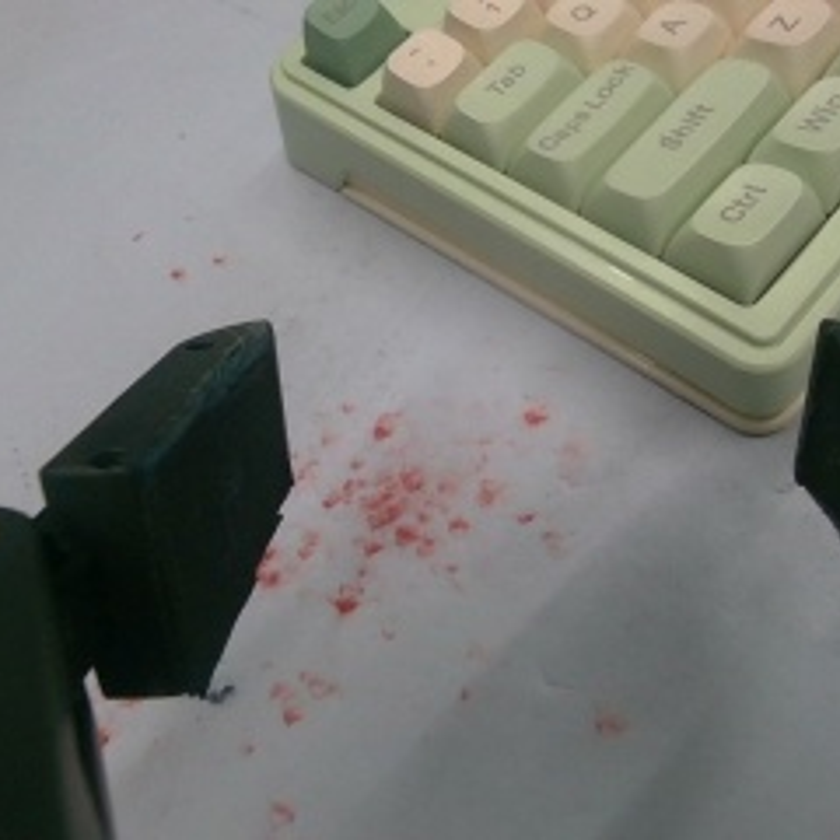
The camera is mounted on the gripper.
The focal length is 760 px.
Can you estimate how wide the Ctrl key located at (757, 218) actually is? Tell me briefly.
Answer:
0.9 inches
